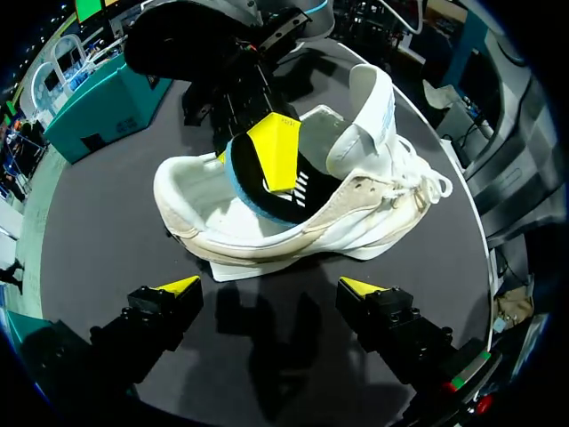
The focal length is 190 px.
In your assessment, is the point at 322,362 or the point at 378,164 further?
the point at 322,362

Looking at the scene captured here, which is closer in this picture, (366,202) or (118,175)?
(366,202)

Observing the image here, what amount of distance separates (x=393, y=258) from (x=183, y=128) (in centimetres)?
35.8

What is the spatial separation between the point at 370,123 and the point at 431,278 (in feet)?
0.747

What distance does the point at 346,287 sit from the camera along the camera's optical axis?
0.091 m

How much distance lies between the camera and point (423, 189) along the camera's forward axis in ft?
0.468

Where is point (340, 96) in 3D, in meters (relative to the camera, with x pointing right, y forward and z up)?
(0.124, 0.312, 0.234)

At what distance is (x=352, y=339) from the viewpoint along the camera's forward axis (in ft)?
0.493

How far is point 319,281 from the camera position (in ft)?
0.578

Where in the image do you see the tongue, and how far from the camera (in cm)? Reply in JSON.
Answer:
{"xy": [369, 107], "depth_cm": 6.8}

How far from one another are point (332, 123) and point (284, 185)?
0.202ft

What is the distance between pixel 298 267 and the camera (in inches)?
7.16

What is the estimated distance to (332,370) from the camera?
0.446ft

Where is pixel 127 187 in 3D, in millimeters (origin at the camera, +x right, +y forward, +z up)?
(-229, 216, 39)

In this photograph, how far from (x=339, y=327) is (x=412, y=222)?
129 mm

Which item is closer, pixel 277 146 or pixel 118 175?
pixel 277 146

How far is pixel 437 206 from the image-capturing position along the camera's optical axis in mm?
216

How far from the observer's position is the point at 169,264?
177 millimetres
